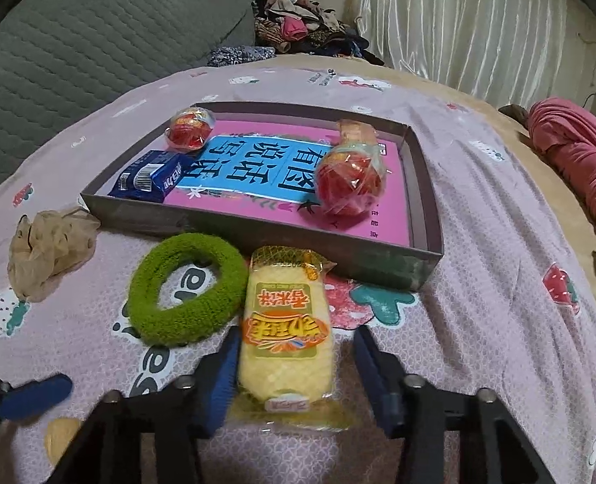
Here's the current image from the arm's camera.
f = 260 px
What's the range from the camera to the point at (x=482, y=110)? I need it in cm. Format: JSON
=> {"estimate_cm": 72.8}
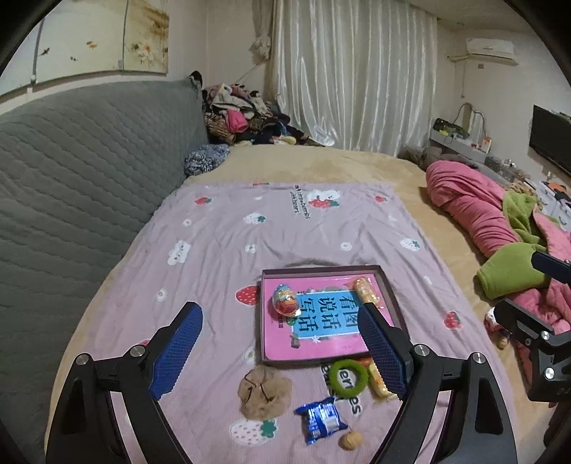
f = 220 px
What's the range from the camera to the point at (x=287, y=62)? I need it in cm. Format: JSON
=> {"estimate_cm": 179.4}
